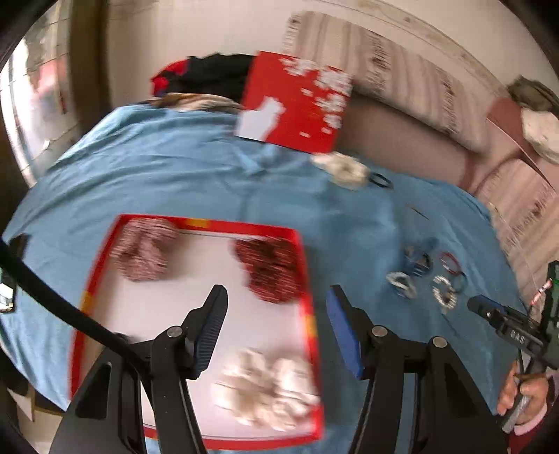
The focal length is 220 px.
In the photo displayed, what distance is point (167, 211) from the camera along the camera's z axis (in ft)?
0.976

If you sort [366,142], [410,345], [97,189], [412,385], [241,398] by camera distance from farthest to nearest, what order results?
[366,142]
[97,189]
[412,385]
[241,398]
[410,345]

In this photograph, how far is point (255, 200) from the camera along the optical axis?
0.352 metres

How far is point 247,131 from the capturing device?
47.1cm

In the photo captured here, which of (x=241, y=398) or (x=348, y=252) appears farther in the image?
(x=348, y=252)

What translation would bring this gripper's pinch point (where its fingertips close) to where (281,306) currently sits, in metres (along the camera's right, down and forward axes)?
(0.003, 0.049, 0.107)

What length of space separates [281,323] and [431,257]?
0.332 metres

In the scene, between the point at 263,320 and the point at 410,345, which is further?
the point at 263,320

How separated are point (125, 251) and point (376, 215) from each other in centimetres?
41.6

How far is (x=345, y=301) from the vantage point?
0.096m

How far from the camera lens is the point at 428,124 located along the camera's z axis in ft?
1.509

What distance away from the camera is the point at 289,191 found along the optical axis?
0.378 metres

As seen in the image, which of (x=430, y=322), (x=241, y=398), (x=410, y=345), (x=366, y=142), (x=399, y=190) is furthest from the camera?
(x=366, y=142)

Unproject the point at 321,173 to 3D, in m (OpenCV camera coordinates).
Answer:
(0.091, -0.127, 0.436)

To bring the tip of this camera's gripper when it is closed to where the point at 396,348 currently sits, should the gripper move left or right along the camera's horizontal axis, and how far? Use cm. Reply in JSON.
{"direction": "right", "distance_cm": 4.3}

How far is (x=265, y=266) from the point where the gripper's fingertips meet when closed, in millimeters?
103

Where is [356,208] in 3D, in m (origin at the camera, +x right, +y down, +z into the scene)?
(0.149, -0.048, 0.387)

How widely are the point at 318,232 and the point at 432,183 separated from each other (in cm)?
54.2

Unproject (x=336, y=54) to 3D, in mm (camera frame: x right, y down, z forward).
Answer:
(151, -462, 394)

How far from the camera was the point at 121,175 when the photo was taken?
0.328 metres

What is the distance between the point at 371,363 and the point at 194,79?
2.659 feet

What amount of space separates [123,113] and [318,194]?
603 millimetres

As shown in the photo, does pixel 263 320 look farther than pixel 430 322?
No

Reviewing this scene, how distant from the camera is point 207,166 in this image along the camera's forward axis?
0.383 meters

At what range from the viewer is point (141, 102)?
0.479m

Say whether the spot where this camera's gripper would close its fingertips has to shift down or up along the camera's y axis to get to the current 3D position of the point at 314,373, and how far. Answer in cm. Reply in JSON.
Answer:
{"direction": "down", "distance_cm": 9.7}

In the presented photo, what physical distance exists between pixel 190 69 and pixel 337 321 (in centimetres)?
84.0
